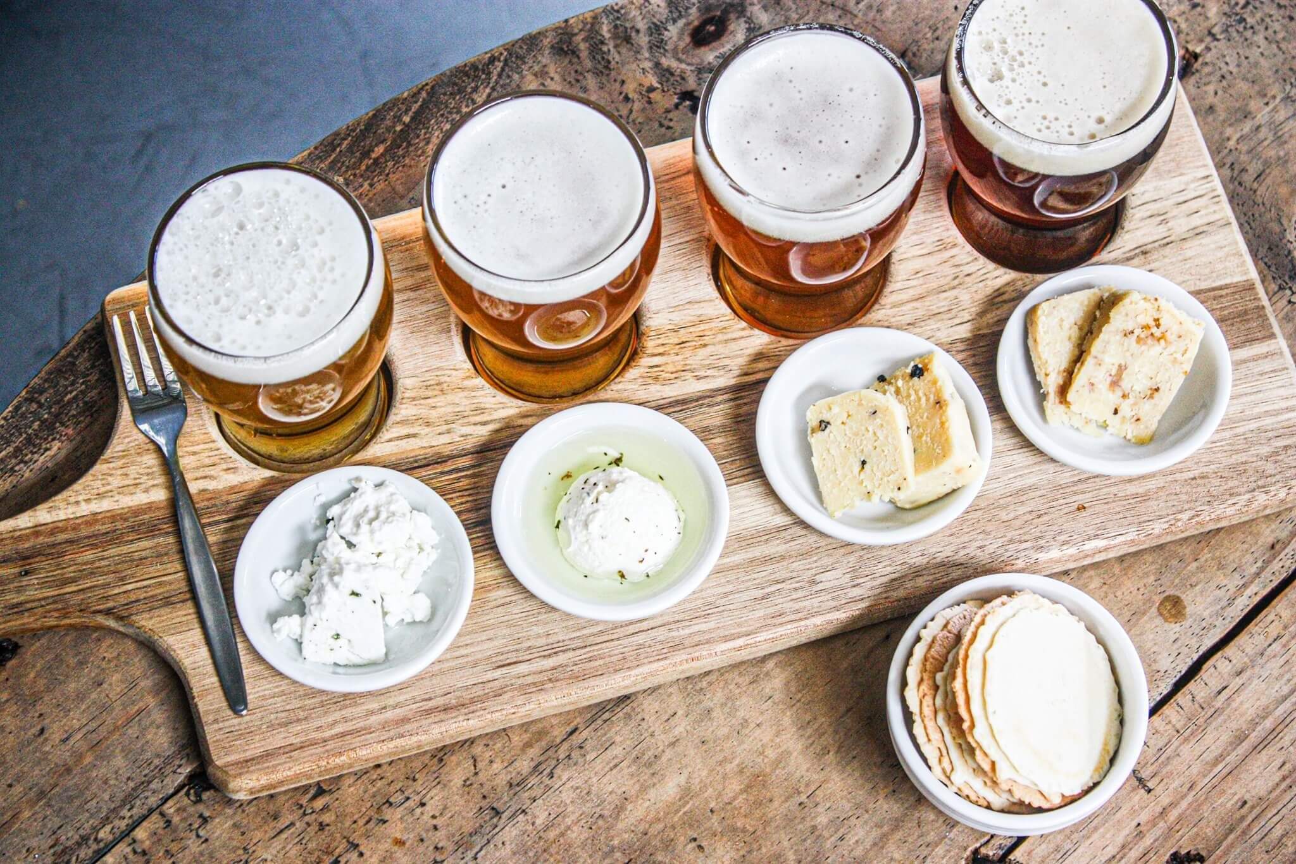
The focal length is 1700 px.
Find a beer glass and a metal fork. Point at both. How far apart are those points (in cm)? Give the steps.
Beer glass: at (807, 175), depth: about 52.5 cm
Metal fork: at (199, 563), depth: about 54.1 cm
Difference in the image plane: about 22.8 cm
Depth difference = 54.1 - 52.5 = 1.6 cm
Total distance = sqrt(difference in the image plane^2 + depth difference^2) = sqrt(22.8^2 + 1.6^2) = 22.9 cm
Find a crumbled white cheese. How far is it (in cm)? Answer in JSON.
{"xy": [359, 578], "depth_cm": 52.9}
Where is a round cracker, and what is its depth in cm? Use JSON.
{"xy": [1050, 699], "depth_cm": 53.0}
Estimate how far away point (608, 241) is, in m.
0.514
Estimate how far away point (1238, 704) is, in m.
0.574
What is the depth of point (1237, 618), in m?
0.582
